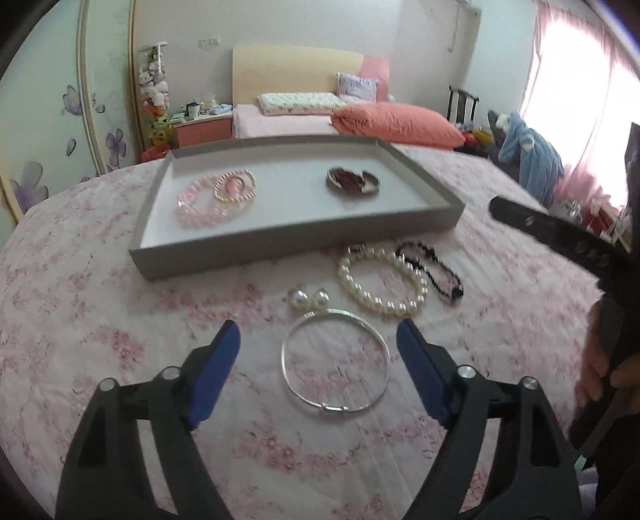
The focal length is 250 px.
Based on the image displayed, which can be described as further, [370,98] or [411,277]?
[370,98]

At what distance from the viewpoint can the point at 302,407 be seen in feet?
0.398

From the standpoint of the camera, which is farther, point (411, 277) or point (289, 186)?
point (289, 186)

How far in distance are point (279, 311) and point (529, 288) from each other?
0.888 ft

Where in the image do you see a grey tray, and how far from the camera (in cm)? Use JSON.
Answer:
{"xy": [288, 248], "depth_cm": 19.3}

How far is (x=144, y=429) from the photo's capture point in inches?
3.58

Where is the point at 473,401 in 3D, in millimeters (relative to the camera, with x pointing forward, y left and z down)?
(54, -46, 42)

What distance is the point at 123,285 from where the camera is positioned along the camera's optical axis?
158 mm

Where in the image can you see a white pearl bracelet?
(382, 282)

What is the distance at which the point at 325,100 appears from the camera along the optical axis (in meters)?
1.623

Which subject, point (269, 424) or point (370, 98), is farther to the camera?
point (370, 98)

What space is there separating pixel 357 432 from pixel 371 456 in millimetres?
17

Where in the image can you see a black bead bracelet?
(432, 270)

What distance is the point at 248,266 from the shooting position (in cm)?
18.9

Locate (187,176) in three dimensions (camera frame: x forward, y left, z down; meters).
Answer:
(0.280, 0.175, -0.113)

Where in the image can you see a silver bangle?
(352, 182)

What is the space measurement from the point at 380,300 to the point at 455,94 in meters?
2.801

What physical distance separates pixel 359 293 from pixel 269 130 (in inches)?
54.93

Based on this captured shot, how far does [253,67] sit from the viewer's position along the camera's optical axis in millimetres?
1496

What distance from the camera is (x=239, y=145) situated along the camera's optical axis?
0.995 ft

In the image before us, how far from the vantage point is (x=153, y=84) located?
3.833 ft
